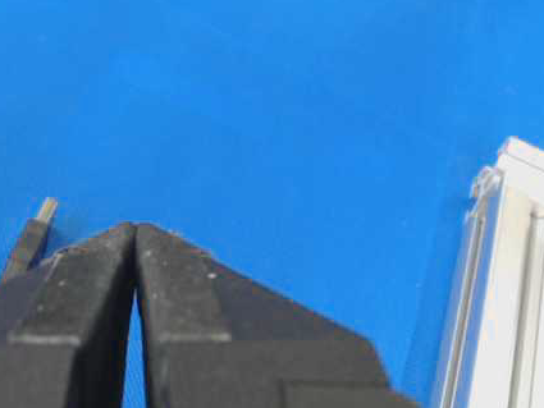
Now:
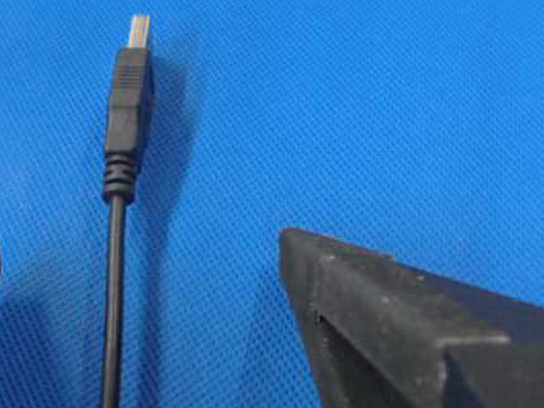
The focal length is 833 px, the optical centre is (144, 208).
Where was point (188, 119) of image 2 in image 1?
hidden
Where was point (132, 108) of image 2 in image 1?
[26, 263]
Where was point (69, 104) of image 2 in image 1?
out of view
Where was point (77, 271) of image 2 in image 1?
out of view
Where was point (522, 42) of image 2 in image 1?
hidden
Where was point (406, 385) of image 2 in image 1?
on the gripper
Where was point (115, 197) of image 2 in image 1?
out of view
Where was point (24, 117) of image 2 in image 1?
out of view
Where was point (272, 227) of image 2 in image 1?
hidden
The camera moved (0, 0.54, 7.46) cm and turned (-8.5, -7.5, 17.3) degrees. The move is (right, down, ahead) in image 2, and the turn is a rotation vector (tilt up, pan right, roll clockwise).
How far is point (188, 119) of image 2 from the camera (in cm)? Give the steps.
In image 1: hidden, so can't triangulate
Depth by eye ~ 18.7 cm
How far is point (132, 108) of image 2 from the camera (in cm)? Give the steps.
In image 1: (26, 263)
Lens distortion: small
Without the rotation = (26, 263) rotated by (8.5, 7.5, -17.3) degrees = (137, 157)
Shift in y = 157 - 108 = 49 px
Pixels from centre = 157 - 208 = -51 px
Depth = (focal length * move down - pixels from centre * move ahead) / shift = (833 * 0.54 - (-51) * 7.46) / 49 = (449.82 - (-380.46)) / 49 = 830.28 / 49 = 16.9 cm
